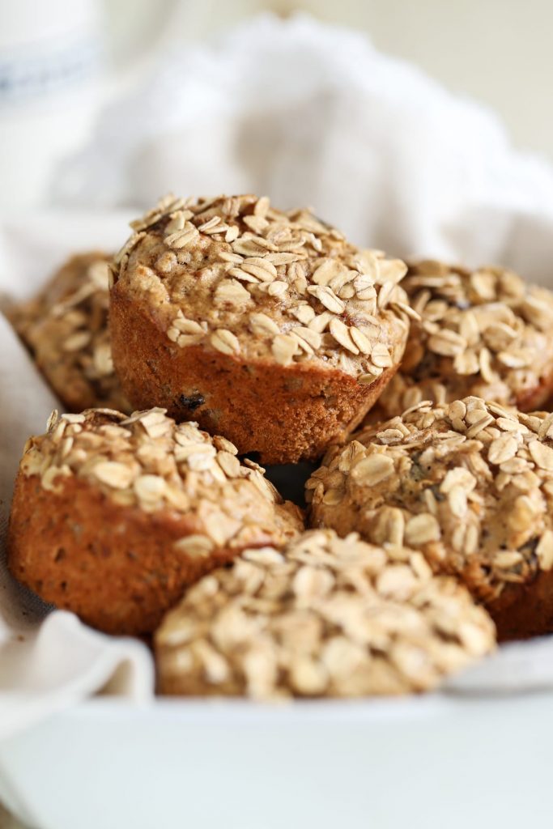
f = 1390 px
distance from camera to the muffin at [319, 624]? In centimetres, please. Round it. 28 cm
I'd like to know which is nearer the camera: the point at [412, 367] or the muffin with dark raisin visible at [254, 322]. the muffin with dark raisin visible at [254, 322]
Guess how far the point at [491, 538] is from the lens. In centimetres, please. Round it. 31 cm
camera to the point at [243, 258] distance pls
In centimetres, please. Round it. 34 cm
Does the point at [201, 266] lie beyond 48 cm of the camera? no
